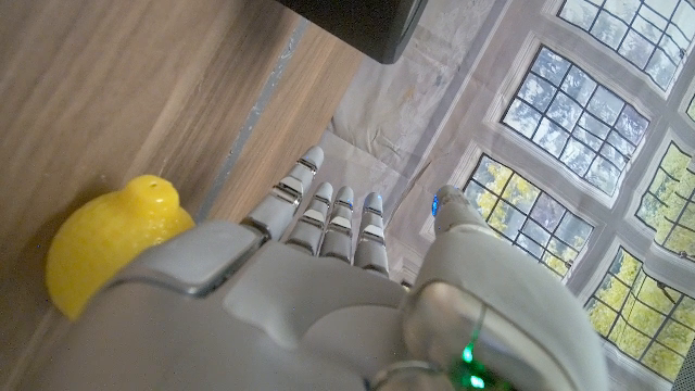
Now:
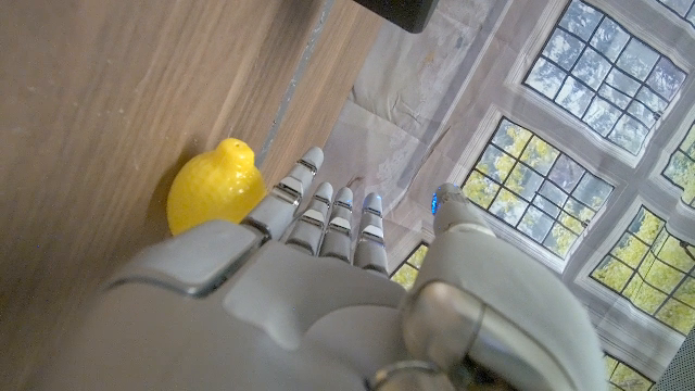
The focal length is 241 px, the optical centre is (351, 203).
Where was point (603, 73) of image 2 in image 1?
[575, 116]
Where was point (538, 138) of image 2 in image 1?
[518, 176]
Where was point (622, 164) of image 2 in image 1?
[599, 204]
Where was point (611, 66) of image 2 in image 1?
[583, 110]
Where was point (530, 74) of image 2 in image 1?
[507, 113]
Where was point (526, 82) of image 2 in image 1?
[504, 120]
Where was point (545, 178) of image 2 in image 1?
[527, 217]
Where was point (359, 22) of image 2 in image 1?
[337, 53]
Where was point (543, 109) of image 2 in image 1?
[522, 147]
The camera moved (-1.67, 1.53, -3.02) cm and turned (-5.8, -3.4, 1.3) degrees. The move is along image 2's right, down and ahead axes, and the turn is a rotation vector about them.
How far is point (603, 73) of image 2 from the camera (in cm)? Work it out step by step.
Match in image 1: (575, 116)
Lens distortion: small, but non-square pixels can throw off triangulation
Depth ≈ 45.5 cm
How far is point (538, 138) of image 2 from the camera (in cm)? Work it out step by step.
Match in image 1: (518, 176)
Lens distortion: small
Corrected for the turn = (518, 176) rotated by (5.8, 3.4, -1.3) degrees = (542, 145)
Parallax in y = 145 - 138 = 7 px, too small to triangulate
Depth ≈ 46.9 cm
